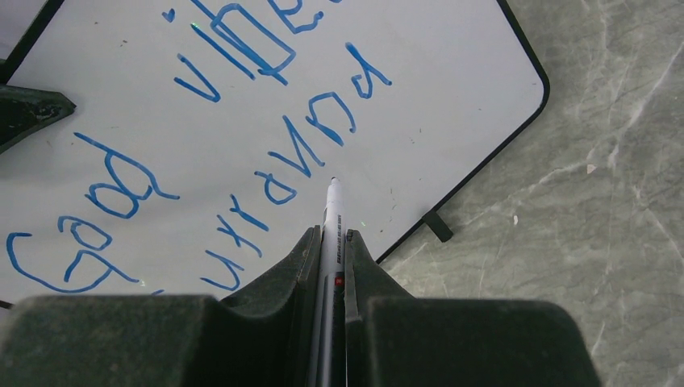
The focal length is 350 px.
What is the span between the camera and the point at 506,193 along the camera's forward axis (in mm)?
322

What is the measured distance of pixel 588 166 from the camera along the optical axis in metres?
0.30

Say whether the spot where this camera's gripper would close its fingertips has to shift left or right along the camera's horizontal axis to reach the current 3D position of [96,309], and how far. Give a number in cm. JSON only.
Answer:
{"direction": "left", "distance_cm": 1.9}

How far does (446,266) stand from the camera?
1.083 feet

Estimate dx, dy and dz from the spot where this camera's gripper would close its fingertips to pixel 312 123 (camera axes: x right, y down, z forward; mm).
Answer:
(-21, -69, 108)

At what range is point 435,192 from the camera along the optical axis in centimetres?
31.3

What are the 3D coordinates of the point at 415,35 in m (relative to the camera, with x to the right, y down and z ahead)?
(0.047, -0.109, 0.244)

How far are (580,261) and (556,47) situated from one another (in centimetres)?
20.4

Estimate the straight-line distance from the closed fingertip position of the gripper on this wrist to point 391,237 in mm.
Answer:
187

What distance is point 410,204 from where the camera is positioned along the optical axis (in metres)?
0.31

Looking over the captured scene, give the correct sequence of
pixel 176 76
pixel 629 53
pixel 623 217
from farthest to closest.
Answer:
pixel 629 53, pixel 623 217, pixel 176 76

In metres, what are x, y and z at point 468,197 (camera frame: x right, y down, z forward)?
(0.116, 0.005, 0.337)

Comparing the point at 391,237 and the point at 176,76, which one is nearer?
the point at 176,76

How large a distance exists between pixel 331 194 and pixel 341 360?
0.10m

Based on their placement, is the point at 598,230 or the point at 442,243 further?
the point at 442,243

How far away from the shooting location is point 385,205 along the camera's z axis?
308mm

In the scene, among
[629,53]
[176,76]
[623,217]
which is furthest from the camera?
[629,53]

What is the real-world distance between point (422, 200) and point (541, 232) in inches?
4.15

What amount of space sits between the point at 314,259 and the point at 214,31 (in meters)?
0.17

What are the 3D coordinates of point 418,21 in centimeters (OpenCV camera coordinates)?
(4.8, -11.7, 24.0)

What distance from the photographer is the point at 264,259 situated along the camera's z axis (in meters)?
0.30

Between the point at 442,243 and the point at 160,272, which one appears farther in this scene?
the point at 442,243

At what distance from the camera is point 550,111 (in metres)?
0.32

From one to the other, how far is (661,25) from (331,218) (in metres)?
0.35

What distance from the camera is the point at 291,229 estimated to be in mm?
296

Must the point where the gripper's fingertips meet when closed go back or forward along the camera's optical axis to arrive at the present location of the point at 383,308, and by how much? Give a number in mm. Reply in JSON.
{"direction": "back", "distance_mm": 115}

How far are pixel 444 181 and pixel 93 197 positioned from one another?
0.889 ft
